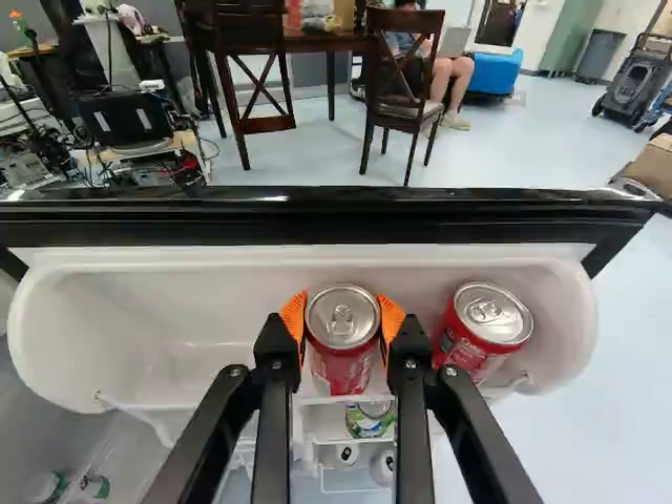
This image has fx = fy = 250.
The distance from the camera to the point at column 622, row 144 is 100.0 inches.
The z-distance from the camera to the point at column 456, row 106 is 99.5 inches.
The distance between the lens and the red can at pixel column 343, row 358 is 6.6 inches.
